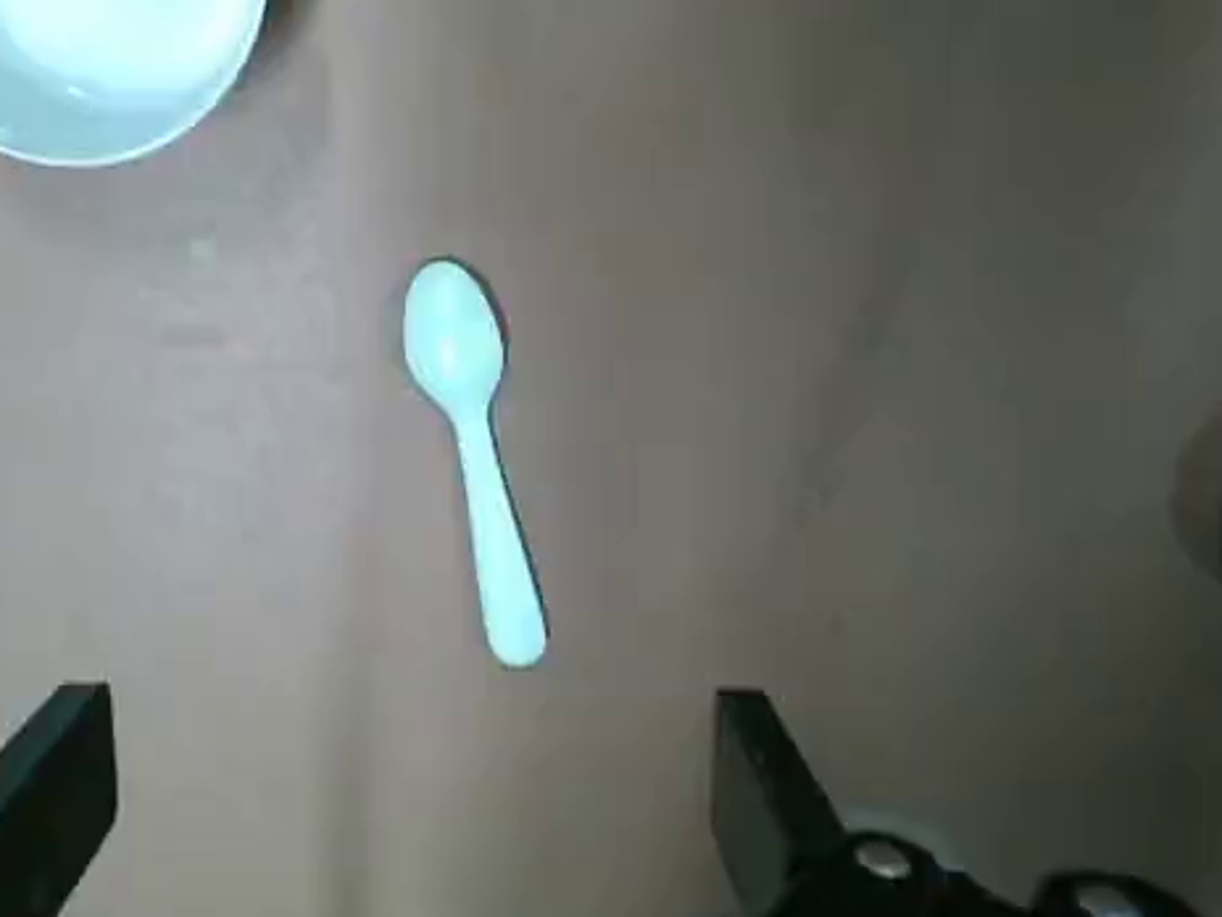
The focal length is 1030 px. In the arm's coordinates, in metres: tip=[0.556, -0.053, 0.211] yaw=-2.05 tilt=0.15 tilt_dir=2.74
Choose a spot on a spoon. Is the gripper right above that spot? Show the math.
Spoon: at (454, 343)
Going straight down, the gripper lands at: (450, 357)
Error right in the image ≈ 0.001 m
Error up in the image ≈ 0.005 m
Image right, in the arm's axes = (cos(yaw), sin(yaw)) = (cos(-2.05), sin(-2.05)) = (-0.461, -0.887)
Image up, in the arm's axes = (-sin(yaw), cos(yaw)) = (0.887, -0.461)
Move = error right × image right + error up × image up = 0.001 × (-0.461, -0.887) + 0.005 × (0.887, -0.461) = (0.004, -0.003) m
New position = tip + move = (0.556, -0.053) + (0.004, -0.003) = (0.560, -0.056) m
Length of the move = √(0.004² + (-0.003)²) = 0.005 m
Lined up (within 0.02 m)? 0.005 < 0.02, so yes
